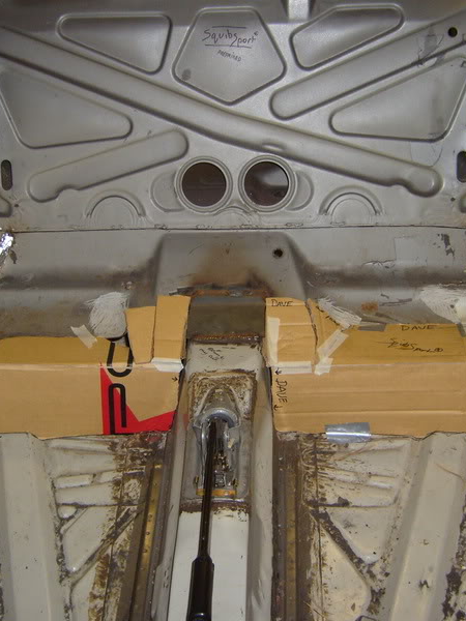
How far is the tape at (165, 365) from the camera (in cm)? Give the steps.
Edges: (151, 364), (183, 366)
Actual size ~ 5.3 cm
Apparent size = sqrt((183 - 151)**2 + (366 - 364)**2) = 32 px
Focal length ~ 840 px
Distance from the camera = focal length * actual size / apparent size = 840 * 5.3 / 32 = 139.1 cm
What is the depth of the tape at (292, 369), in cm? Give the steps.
Edges: (273, 368), (312, 368)
Actual size ~ 6.5 cm
Apparent size = 312 - 273 = 39 px
Distance from the camera = focal length * actual size / apparent size = 840 * 6.5 / 39 = 140.0 cm
